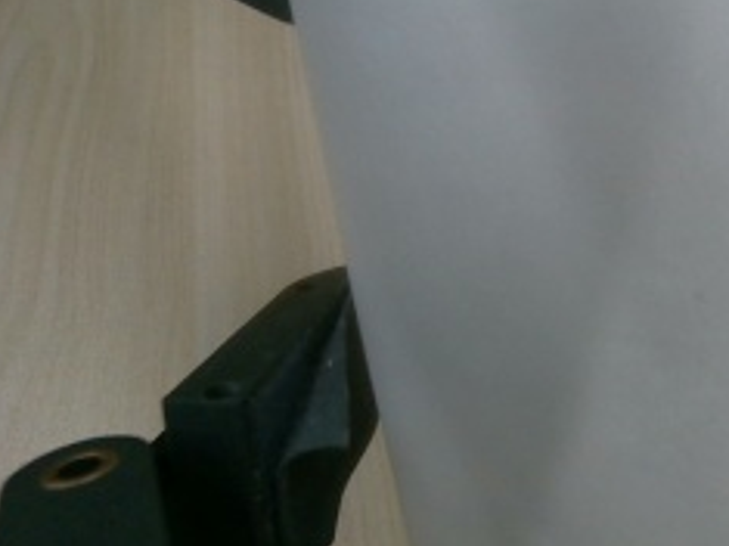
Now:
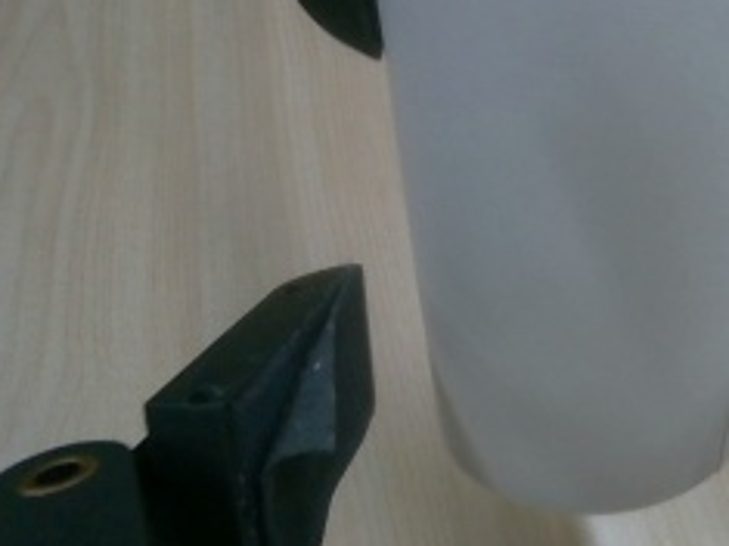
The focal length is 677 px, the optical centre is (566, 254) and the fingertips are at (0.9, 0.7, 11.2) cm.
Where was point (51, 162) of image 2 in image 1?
[49, 106]
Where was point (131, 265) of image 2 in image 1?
[124, 207]
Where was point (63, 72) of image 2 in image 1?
[63, 18]
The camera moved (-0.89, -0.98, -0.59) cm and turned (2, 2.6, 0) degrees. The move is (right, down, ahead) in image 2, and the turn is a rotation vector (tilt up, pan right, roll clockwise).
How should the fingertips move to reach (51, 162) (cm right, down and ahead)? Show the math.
Match in image 1: (49, 106)
Lens distortion: small
Without the rotation = (49, 106) rotated by (-2, -2.6, 0) degrees = (3, 126)
Shift in x = 3 - 51 = -48 px
Pixels from centre = 3 - 566 = -563 px
Depth = (focal length × move right - pixels from centre × move ahead) / shift = (677 × (-0.89) - (-563) × (-0.59)) / (-48) = (-602.53 - 332.17) / (-48) = -934.7 / (-48) = 19.5 cm
Right of the camera ≈ -15.0 cm
Down from the camera ≈ -2.7 cm
Offset = (right, down, depth) - fingertips = (-15.0, -2.7, 19.5) - (0.9, 0.7, 11.2) = (-15.9, -3.4, 8.3) cm
Between the fingers? no
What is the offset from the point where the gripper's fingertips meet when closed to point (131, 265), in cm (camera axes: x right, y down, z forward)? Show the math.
Match in image 1: (124, 207)
Lens distortion: small
Without the rotation = (124, 207) rotated by (-2, -2.6, 0) degrees = (80, 230)
Shift in x = 80 - 131 = -51 px
Pixels from centre = 80 - 566 = -486 px
Depth = (focal length × move right - pixels from centre × move ahead) / shift = (677 × (-0.89) - (-486) × (-0.59)) / (-51) = (-602.53 - 286.74) / (-51) = -889.27 / (-51) = 17.4 cm
Right of the camera = (x - centre x) × depth / focal length = (131 - 566) × 17.4 / 677 = -11.2 cm
Down from the camera = (y - centre y) × depth / focal length = (265 - 254) × 17.4 / 677 = 0.3 cm
Offset = (right, down, depth) - fingertips = (-11.2, 0.3, 17.4) - (0.9, 0.7, 11.2) = (-12.1, -0.4, 6.2) cm
Between the fingers? no
